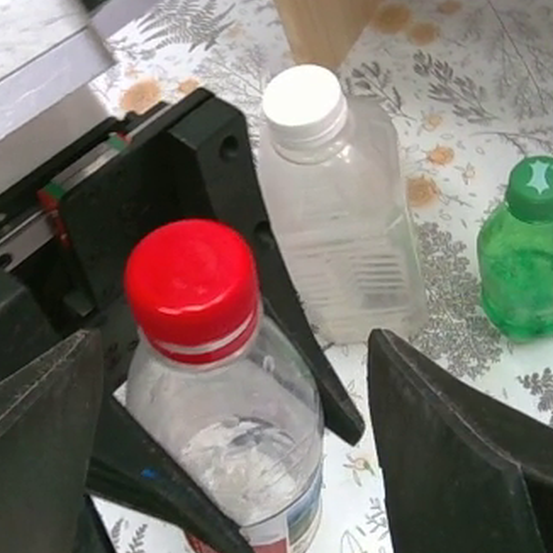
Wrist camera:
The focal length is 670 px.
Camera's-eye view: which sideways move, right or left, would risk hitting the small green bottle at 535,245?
Right.
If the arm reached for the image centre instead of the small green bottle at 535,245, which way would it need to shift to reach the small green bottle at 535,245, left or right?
Right.
